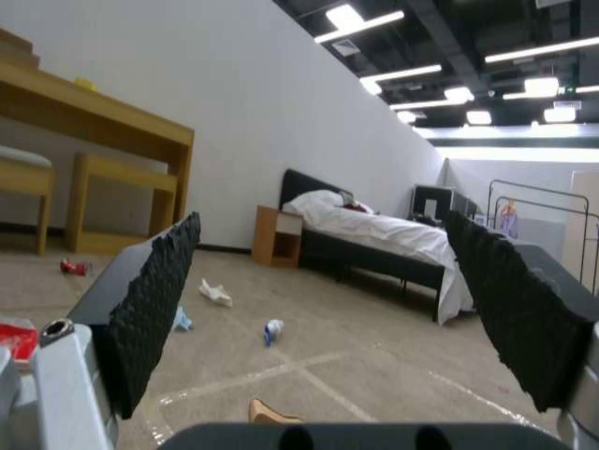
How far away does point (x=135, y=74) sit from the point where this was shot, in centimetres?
Measured from the camera, point (x=135, y=74) is 247.4 cm away.
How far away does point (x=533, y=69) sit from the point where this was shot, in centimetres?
Measured from the camera, point (x=533, y=69) is 617.1 cm away.
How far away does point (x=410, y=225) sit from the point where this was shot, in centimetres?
Measured from the camera, point (x=410, y=225) is 255.3 cm away.
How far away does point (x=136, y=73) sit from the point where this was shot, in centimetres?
Measured from the camera, point (x=136, y=73) is 247.9 cm away.
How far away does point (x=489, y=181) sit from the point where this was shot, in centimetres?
Measured from the camera, point (x=489, y=181) is 633.1 cm away.
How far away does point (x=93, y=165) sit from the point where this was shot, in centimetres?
Measured from the camera, point (x=93, y=165) is 194.6 cm away.
